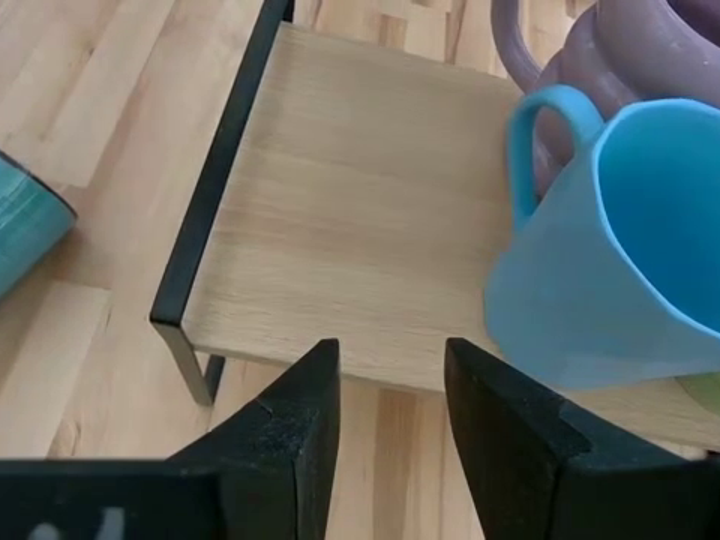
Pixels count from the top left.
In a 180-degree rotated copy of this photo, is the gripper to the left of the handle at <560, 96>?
no
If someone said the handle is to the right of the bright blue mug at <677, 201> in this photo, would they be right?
no
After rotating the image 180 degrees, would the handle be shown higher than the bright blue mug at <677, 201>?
no
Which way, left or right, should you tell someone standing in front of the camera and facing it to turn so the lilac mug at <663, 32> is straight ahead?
left
